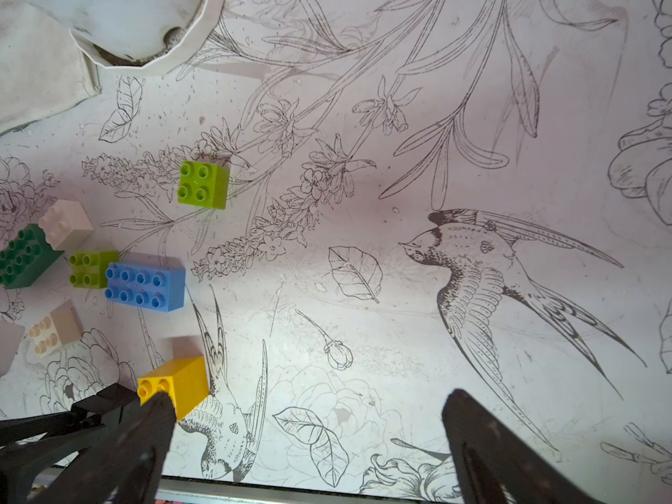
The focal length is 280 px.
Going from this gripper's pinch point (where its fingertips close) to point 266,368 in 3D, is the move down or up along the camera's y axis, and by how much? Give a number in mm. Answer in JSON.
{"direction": "down", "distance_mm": 38}

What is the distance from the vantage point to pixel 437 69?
19.7cm

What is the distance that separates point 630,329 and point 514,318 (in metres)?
0.06

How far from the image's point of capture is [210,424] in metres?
0.24

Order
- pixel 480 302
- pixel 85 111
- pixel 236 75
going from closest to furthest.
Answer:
pixel 480 302 < pixel 236 75 < pixel 85 111

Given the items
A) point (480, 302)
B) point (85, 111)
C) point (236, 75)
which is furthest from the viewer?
point (85, 111)

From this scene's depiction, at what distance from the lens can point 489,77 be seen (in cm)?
19.3

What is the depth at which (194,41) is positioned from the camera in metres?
0.22

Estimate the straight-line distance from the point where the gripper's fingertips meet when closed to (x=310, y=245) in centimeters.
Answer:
13.3

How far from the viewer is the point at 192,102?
0.745ft

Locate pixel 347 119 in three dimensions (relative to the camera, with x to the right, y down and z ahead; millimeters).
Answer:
(7, -91, 208)

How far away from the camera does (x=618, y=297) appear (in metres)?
0.19

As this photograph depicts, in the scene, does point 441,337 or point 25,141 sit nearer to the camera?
point 441,337

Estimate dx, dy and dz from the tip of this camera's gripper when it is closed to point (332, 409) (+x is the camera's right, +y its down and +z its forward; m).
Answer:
(0.005, 0.063, 0.123)

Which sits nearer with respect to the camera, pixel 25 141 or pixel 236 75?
pixel 236 75

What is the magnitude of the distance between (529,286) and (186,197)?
0.803 ft

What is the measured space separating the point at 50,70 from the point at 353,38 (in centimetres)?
29.2

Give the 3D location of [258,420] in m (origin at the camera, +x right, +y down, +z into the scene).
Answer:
(-0.065, 0.128, 0.229)

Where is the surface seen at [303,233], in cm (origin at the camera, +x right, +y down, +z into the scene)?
(-2.6, -1.3, 21.7)

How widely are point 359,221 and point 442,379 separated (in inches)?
4.59

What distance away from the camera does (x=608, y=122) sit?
0.18 meters

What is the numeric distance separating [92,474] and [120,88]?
296mm

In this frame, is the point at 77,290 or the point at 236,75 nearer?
the point at 236,75

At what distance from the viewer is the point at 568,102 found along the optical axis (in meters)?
0.19

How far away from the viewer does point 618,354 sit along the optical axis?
18.9 cm

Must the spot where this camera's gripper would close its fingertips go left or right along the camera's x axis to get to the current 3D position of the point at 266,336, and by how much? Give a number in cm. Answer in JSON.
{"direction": "left", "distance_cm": 4.8}

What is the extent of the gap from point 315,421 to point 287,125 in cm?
21.4
